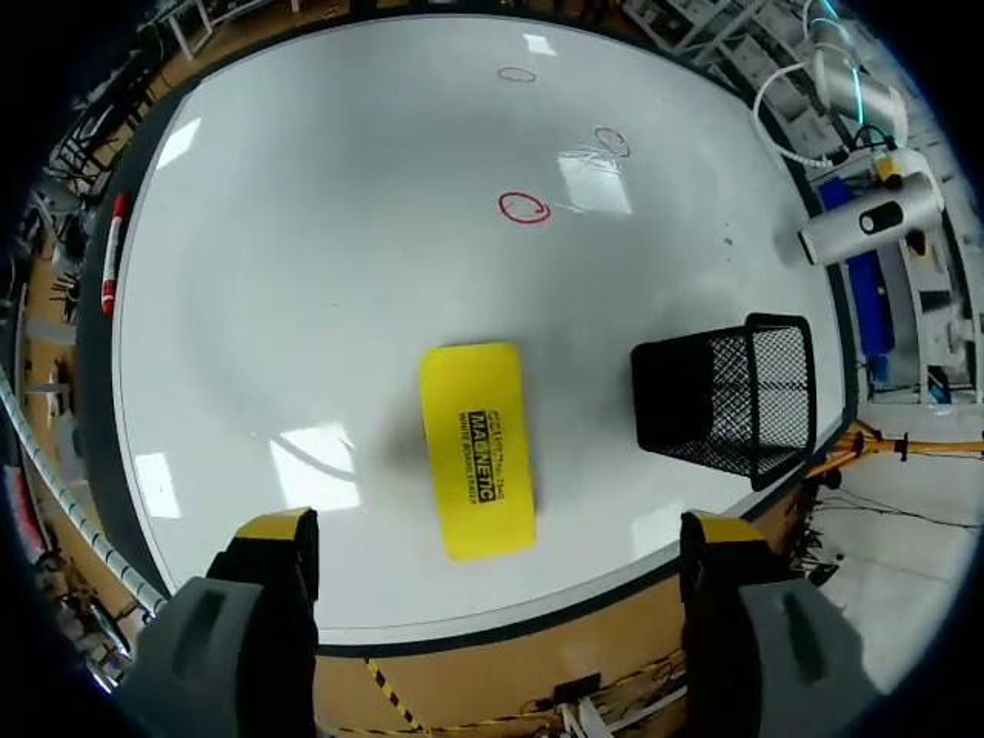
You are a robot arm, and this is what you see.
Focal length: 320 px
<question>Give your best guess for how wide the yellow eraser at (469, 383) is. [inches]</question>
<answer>~1.9 inches</answer>
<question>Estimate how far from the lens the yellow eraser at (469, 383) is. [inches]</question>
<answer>~6.0 inches</answer>
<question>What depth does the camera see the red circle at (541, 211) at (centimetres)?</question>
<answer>~19.2 centimetres</answer>
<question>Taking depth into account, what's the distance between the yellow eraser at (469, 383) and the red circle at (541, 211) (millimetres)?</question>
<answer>~126 millimetres</answer>
